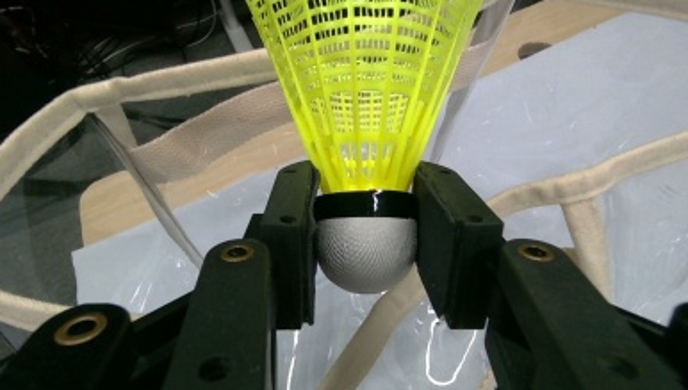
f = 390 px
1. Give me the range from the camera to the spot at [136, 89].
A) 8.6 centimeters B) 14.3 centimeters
B
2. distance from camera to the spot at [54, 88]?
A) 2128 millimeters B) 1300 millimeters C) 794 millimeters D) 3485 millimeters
B
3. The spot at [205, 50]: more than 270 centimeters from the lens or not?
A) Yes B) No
B
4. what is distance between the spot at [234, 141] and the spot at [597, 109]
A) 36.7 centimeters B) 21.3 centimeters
A
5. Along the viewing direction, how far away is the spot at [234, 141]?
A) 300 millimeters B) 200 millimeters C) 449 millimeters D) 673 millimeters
B
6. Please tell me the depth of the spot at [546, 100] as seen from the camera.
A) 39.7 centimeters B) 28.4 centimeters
A
